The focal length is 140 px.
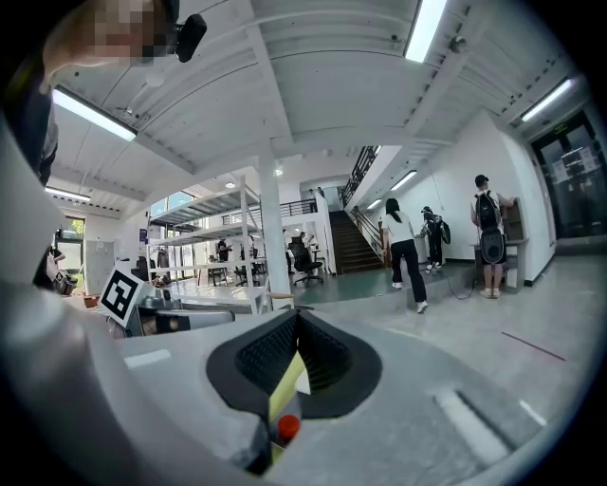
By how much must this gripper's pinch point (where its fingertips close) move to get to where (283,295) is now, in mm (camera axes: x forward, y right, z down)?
(1169, -157, 464)

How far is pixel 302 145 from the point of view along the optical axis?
6.555 ft

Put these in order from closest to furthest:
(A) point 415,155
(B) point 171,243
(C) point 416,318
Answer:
1. (C) point 416,318
2. (B) point 171,243
3. (A) point 415,155

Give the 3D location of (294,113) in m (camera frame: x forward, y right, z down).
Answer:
(1.582, -0.085, -1.732)

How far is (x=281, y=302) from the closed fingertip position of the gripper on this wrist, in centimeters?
199.3

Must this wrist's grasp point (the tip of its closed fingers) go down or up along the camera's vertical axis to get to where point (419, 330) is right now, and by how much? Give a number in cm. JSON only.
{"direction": "down", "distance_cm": 95.6}

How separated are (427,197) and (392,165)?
4.301 ft

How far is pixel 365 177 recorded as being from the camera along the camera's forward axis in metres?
3.908

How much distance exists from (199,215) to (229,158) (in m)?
1.125

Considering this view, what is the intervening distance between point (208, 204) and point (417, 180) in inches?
186.14

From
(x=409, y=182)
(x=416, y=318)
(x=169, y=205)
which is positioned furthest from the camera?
(x=169, y=205)

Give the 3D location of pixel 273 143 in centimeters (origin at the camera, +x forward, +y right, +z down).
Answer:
(203.1, -43.5, -154.7)

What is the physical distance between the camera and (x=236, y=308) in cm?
214.5

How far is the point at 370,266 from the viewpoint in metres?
3.544

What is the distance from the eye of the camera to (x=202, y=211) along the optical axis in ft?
6.499

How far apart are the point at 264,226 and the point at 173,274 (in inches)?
234.14

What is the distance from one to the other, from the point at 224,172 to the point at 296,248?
2157mm

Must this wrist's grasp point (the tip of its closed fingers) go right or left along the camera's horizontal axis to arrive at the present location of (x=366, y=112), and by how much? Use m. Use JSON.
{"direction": "right", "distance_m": 0.969}

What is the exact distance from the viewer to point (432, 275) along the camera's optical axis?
1978 millimetres

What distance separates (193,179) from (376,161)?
160.63 inches

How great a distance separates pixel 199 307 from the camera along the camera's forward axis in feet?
7.303

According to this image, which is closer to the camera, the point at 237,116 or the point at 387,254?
the point at 237,116

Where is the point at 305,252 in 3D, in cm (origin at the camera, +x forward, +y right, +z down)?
(330.7, 11.9, 27.8)

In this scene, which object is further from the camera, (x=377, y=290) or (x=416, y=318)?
(x=377, y=290)

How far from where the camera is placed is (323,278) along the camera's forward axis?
3.390 meters

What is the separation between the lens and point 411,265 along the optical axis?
1.655m

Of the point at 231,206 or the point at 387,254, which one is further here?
the point at 387,254
